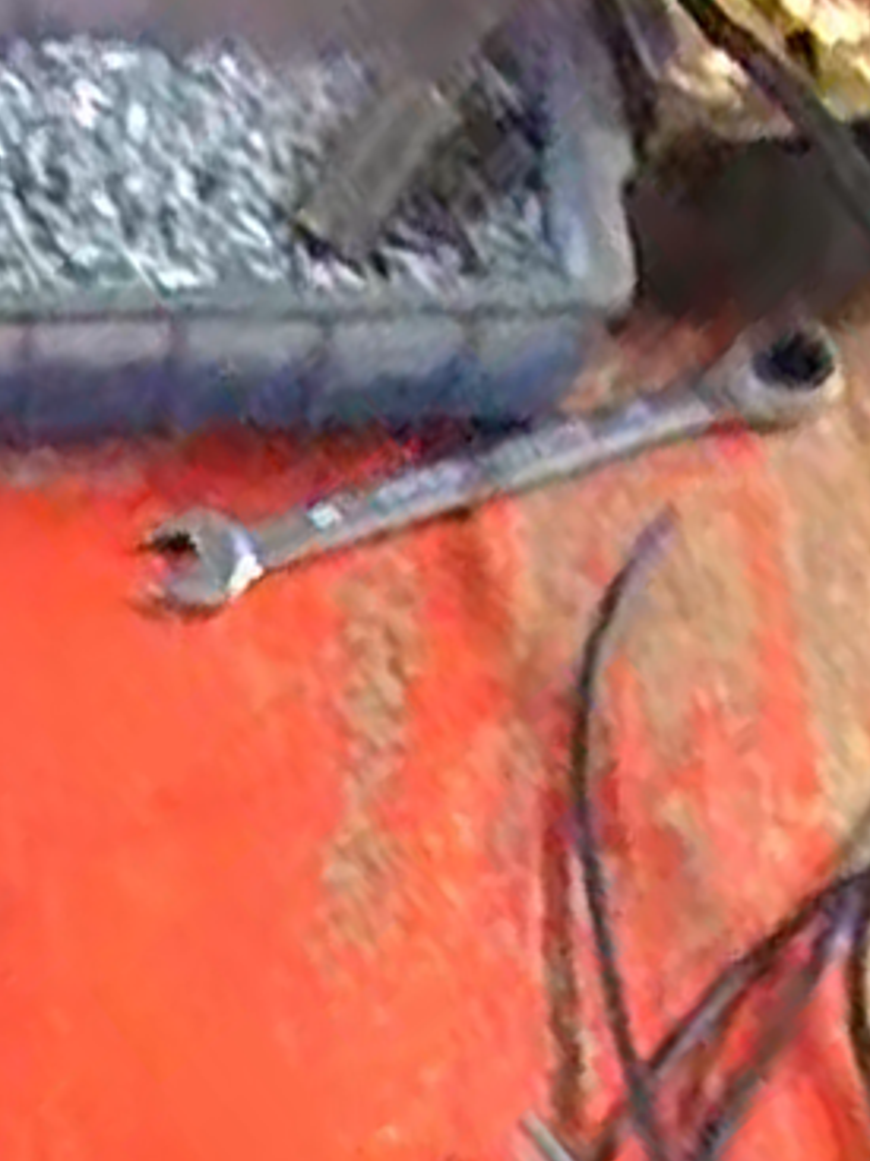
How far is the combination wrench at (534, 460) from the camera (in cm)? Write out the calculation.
Edge pixels: (160, 575), (838, 354)
Real size across the view ≈ 14.7 cm
Apparent size = √((838 − 160)² + (575 − 354)²) = 713 px
Focal length ≈ 2240 px
Depth = focal length × real size ÷ apparent size = 2240 × 14.7 ÷ 713 = 46.2 cm
